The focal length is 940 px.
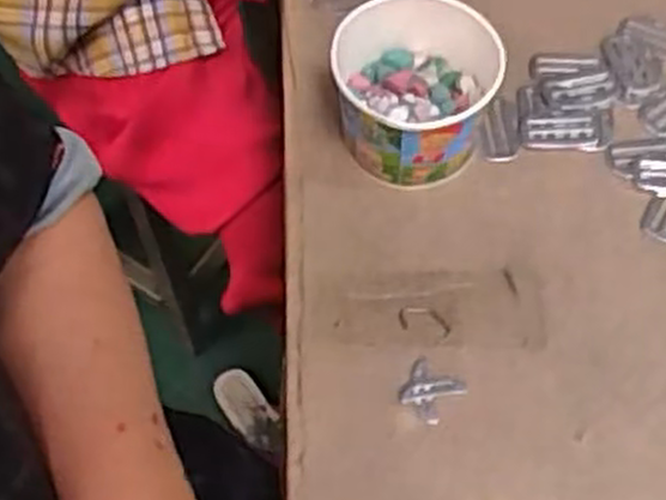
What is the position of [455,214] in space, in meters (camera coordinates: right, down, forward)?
(0.072, -0.021, 0.555)

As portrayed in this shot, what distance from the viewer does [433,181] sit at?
0.554m

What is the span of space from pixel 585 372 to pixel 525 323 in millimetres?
41

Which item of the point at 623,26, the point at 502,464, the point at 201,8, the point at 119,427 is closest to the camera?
the point at 119,427

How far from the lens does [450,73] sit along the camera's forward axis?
0.563 m

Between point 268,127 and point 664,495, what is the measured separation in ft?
1.345

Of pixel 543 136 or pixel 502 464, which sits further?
pixel 543 136

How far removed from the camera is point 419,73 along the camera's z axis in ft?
1.845

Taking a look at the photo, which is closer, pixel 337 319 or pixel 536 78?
pixel 337 319

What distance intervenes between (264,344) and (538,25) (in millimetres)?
783

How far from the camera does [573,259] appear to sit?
0.535 meters

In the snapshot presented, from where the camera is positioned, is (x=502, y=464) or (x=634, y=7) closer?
(x=502, y=464)

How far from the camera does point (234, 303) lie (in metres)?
0.833

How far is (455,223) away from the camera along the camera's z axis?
550mm

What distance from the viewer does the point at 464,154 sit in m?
0.559

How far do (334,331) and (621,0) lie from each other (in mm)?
302

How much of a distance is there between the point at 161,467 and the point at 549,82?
13.88 inches

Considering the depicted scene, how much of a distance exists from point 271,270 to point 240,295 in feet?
0.183

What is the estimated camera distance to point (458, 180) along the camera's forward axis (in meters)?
0.562

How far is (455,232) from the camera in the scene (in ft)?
1.795

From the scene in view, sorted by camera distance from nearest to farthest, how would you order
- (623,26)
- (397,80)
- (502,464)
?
1. (502,464)
2. (397,80)
3. (623,26)

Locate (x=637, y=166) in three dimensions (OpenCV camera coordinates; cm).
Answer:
(17.9, -4.9, 56.1)

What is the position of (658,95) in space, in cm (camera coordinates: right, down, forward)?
(20.0, -9.5, 58.9)
